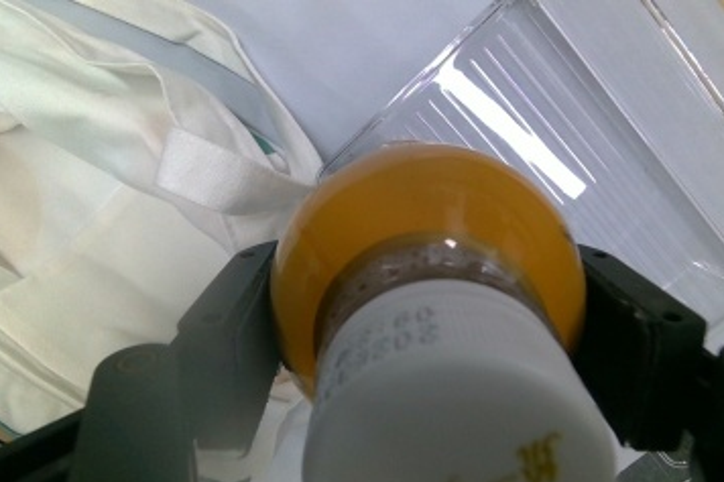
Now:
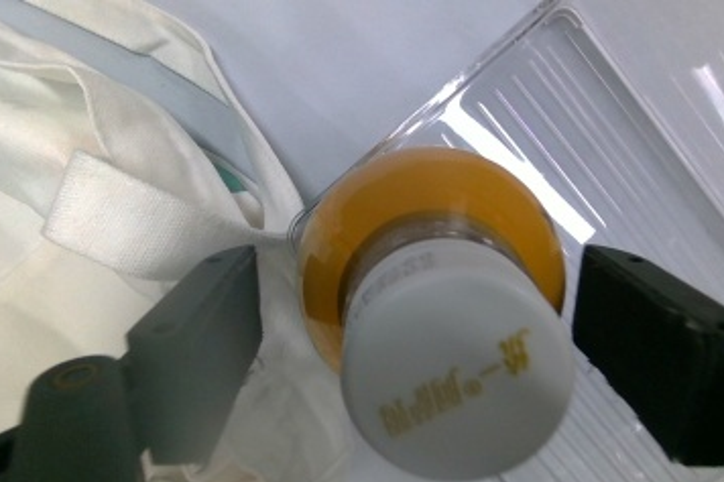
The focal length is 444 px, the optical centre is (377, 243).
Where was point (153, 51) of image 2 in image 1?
[188, 41]
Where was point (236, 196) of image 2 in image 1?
[269, 157]
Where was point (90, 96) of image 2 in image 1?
[165, 85]
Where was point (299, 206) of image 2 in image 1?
[319, 163]
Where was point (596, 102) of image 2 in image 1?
[553, 68]
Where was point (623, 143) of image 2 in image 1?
[576, 100]
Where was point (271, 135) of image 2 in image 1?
[289, 106]
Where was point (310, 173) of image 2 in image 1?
[323, 136]
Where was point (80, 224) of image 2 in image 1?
[181, 176]
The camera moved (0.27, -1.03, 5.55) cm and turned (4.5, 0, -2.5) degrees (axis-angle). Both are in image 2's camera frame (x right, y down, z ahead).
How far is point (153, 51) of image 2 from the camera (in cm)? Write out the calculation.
In image 1: (188, 41)
Lens distortion: small
Without the rotation = (188, 41) rotated by (-4.5, 0, 2.5) degrees = (202, 74)
Shift in x = 202 - 153 = 49 px
Pixels from centre = 202 - 377 = -175 px
Depth = (focal length · move right - pixels from centre · move ahead) / shift = (444 · 0.27 - (-175) · 5.55) / 49 = (119.88 - (-971.25)) / 49 = 1091.13 / 49 = 22.3 cm
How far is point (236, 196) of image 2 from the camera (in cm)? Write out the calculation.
In image 1: (269, 157)
Lens distortion: small
Without the rotation = (269, 157) rotated by (-4.5, 0, 2.5) degrees = (273, 188)
Shift in x = 273 - 236 = 37 px
Pixels from centre = 273 - 377 = -104 px
Depth = (focal length · move right - pixels from centre · move ahead) / shift = (444 · 0.27 - (-104) · 5.55) / 37 = (119.88 - (-577.2)) / 37 = 697.08 / 37 = 18.8 cm
